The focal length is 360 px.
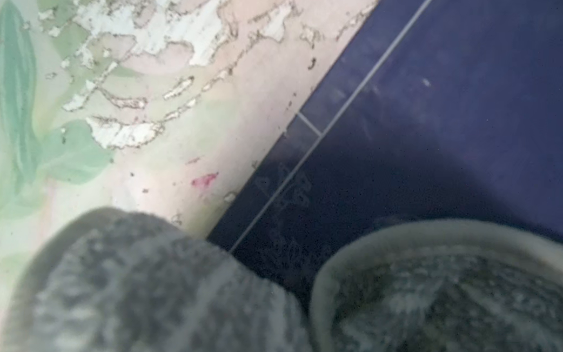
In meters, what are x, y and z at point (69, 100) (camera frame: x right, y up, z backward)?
(-0.074, 0.025, -0.138)

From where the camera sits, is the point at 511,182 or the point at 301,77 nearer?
the point at 511,182

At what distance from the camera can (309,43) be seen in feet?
0.330

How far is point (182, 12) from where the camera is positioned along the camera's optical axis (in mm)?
117

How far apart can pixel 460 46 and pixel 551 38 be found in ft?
0.064

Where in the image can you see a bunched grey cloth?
(196,348)

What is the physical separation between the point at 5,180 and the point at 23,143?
0.017m

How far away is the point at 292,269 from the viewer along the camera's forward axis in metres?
0.107

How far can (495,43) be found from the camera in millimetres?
81

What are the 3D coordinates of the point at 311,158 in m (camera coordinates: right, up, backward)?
(0.009, 0.005, -0.103)

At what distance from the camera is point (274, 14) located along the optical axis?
0.342ft

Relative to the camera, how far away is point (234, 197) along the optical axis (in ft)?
0.374

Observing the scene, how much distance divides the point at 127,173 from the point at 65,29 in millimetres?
53

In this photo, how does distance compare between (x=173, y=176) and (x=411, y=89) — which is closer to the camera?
(x=411, y=89)

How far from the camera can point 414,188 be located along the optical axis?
91 millimetres

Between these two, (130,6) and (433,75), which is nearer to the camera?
(433,75)

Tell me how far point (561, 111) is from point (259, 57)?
7.8 cm

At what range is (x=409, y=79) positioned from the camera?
9.0 centimetres
